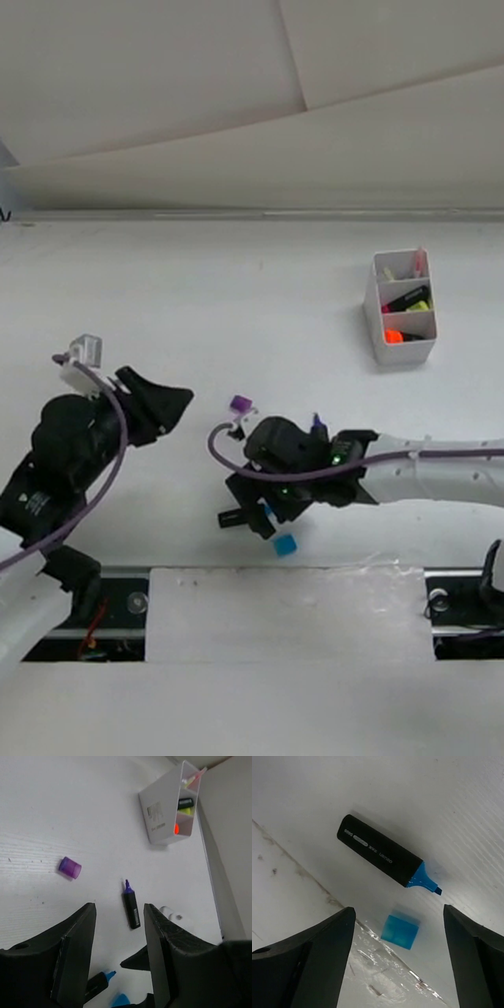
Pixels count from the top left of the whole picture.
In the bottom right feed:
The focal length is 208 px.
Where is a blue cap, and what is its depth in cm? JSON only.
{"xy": [400, 933], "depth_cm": 19.2}
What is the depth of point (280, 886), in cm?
22.1
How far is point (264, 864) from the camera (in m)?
0.216
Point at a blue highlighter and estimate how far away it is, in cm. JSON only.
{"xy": [379, 858], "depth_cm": 16.6}
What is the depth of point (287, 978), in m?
0.067
